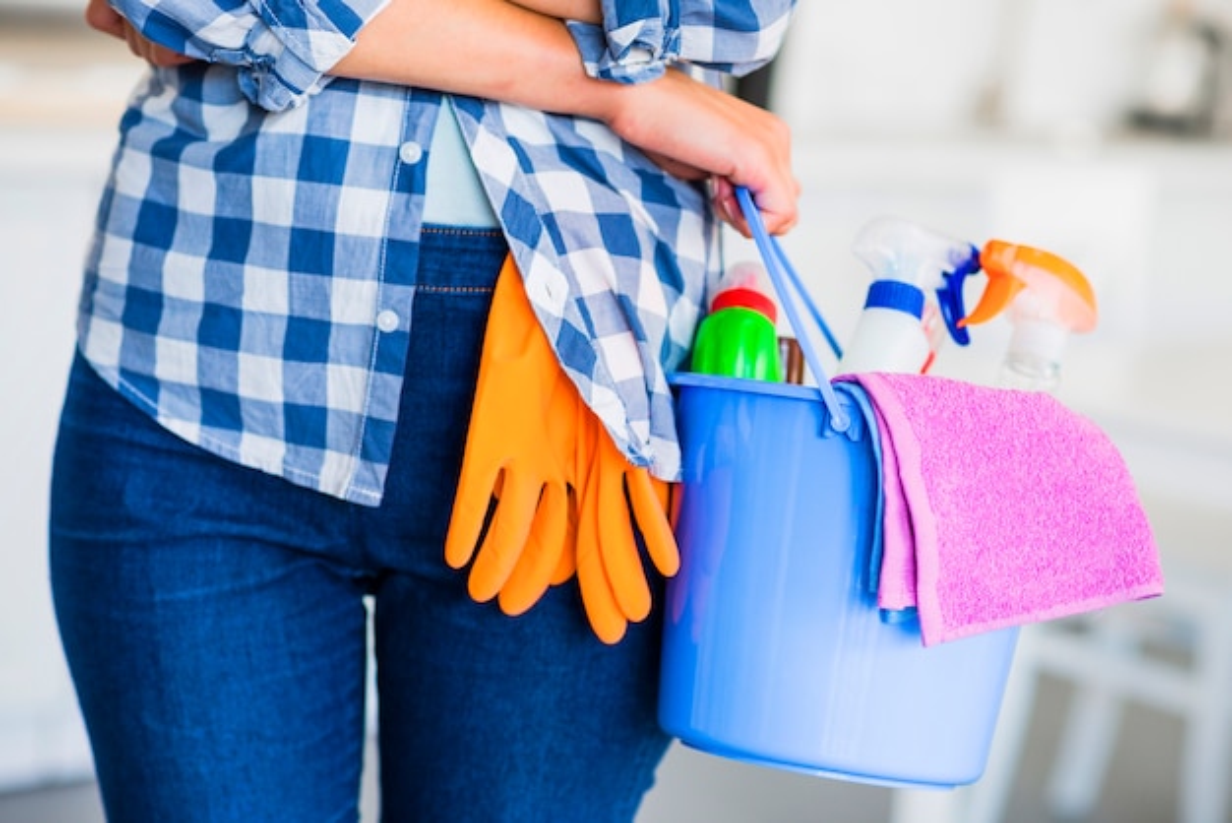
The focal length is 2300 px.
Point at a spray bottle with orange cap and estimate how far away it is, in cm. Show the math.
Pixel: (1034, 310)
Opposite edges: (1022, 247), (1047, 390)
Apparent span = sqrt((1047 - 1022)**2 + (390 - 247)**2) = 145 px
Real span ~ 10.0 cm
Depth = focal length * real span / apparent span = 2300 * 10.0 / 145 = 158.6 cm
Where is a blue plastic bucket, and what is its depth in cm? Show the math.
Pixel: (807, 591)
Opposite edges: (742, 189), (872, 780)
Apparent span = sqrt((872 - 742)**2 + (780 - 189)**2) = 605 px
Real span ~ 39.0 cm
Depth = focal length * real span / apparent span = 2300 * 39.0 / 605 = 148.3 cm
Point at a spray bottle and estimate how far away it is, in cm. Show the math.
Pixel: (908, 296)
Opposite edges: (884, 371), (927, 229)
Apparent span = sqrt((927 - 884)**2 + (371 - 229)**2) = 148 px
Real span ~ 10.3 cm
Depth = focal length * real span / apparent span = 2300 * 10.3 / 148 = 160.1 cm
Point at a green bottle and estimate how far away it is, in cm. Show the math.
Pixel: (739, 333)
Opposite edges: (735, 377), (750, 264)
Apparent span = sqrt((750 - 735)**2 + (377 - 264)**2) = 114 px
Real span ~ 7.5 cm
Depth = focal length * real span / apparent span = 2300 * 7.5 / 114 = 151.3 cm
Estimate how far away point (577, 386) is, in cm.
145.0
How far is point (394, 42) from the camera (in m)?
1.423
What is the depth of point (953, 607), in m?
1.434
